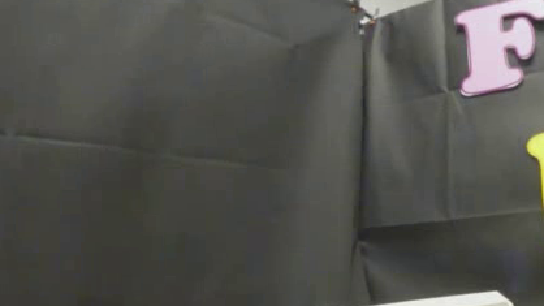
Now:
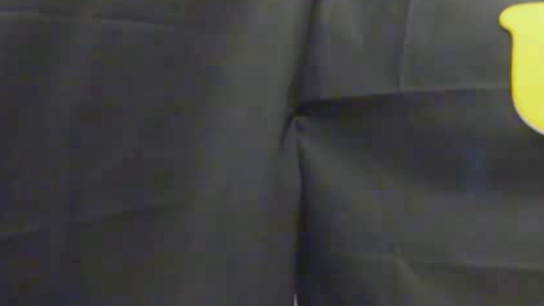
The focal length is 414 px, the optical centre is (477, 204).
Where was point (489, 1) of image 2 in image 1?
[516, 130]
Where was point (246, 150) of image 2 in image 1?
[320, 270]
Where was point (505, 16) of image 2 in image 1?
[531, 145]
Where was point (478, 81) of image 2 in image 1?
[514, 206]
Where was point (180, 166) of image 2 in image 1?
[265, 286]
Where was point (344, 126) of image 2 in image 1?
[403, 247]
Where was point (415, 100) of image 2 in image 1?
[464, 223]
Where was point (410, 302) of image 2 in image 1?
out of view
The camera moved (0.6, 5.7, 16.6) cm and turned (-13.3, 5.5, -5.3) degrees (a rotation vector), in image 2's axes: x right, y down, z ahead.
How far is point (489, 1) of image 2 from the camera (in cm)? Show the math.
In image 1: (516, 130)
Lens distortion: too large to triangulate
Depth ≈ 81.5 cm
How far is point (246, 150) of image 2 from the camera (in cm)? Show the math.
In image 1: (320, 270)
Lens distortion: too large to triangulate
Depth ≈ 84.4 cm
